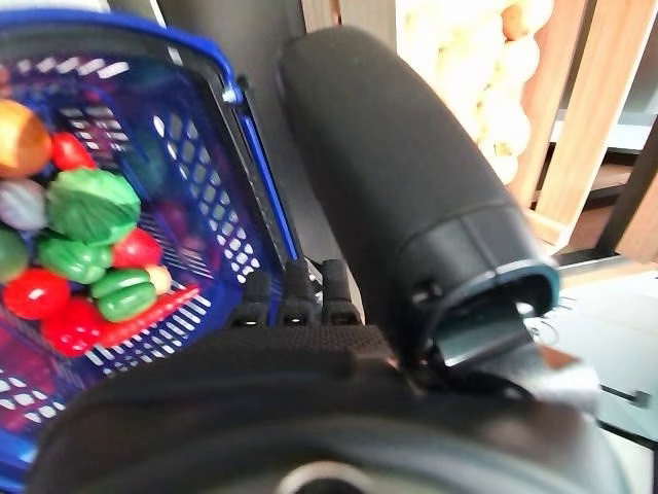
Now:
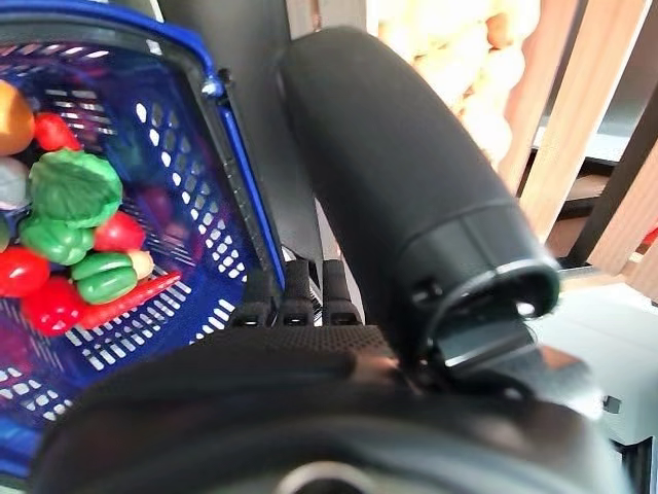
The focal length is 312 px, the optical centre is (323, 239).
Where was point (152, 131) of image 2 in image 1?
[170, 143]
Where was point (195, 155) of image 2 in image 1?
[215, 165]
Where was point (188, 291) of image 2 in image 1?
[208, 305]
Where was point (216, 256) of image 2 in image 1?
[235, 267]
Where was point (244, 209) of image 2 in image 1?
[266, 215]
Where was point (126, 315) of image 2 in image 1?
[147, 332]
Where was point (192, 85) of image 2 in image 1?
[214, 93]
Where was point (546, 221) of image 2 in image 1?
[572, 211]
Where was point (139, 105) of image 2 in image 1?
[156, 118]
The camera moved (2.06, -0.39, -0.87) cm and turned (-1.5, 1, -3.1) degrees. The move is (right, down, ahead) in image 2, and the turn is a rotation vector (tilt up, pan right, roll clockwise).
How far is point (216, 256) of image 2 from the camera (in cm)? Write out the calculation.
Same point in image 1: (235, 267)
Lens distortion: small
Without the rotation = (235, 267) rotated by (1.5, -1, 3.1) degrees = (228, 254)
Parallax in x = 228 - 216 = 12 px
Pixels from centre = 228 - 323 = -95 px
Depth = (focal length × move right - pixels from centre × move ahead) / parallax = (312 × 2.06 - (-95) × (-0.87)) / 12 = (642.72 - 82.65) / 12 = 560.07 / 12 = 46.7 cm
